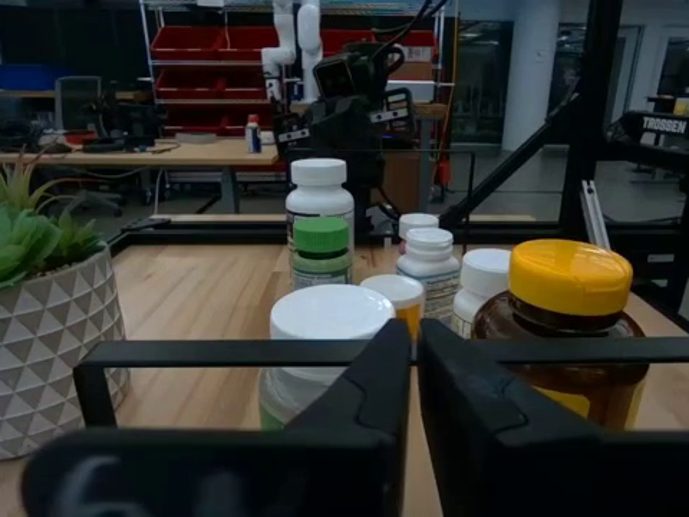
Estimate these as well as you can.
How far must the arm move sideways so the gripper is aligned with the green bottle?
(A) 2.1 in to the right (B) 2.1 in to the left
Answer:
B
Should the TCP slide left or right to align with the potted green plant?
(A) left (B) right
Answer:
A
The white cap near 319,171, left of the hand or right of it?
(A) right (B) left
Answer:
B
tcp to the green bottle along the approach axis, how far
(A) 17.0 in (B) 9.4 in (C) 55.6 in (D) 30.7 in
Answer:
B
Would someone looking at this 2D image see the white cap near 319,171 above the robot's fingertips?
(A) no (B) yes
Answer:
B
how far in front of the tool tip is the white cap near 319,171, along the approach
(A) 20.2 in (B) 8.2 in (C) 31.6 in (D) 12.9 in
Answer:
D
